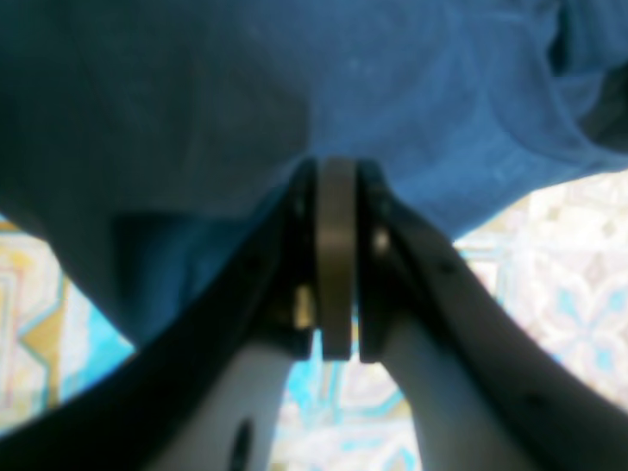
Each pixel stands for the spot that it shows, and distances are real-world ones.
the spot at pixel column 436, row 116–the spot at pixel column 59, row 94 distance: 5 in
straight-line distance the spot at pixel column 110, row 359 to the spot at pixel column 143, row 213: 2 in
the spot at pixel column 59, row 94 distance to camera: 6 in
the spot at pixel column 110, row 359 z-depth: 7 in
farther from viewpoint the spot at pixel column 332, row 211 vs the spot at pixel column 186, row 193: the spot at pixel column 186, row 193
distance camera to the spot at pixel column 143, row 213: 6 in
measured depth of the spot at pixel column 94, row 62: 6 in
